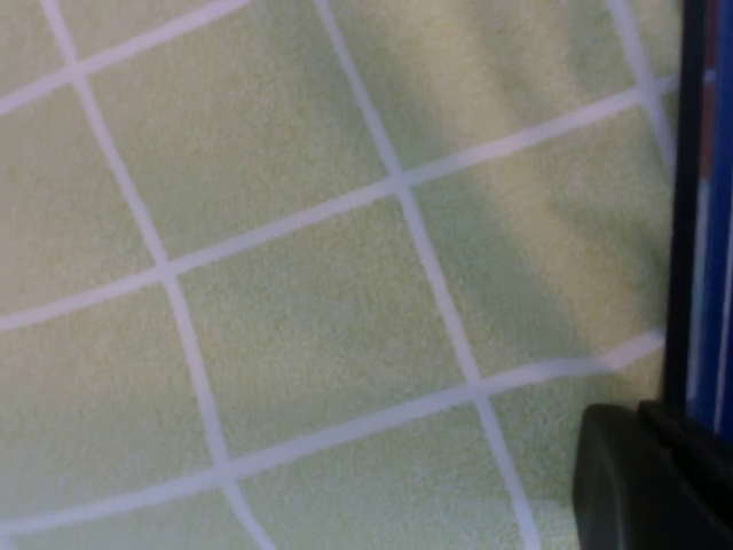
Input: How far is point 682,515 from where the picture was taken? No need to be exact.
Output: Roughly 8 cm from the viewpoint.
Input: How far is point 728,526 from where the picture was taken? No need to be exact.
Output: Roughly 8 cm from the viewpoint.
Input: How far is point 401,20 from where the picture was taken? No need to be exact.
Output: Roughly 15 cm from the viewpoint.
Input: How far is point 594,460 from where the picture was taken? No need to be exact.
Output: Roughly 10 cm from the viewpoint.
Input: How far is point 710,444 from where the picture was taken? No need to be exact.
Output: Roughly 10 cm from the viewpoint.
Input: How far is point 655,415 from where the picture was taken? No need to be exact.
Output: Roughly 11 cm from the viewpoint.
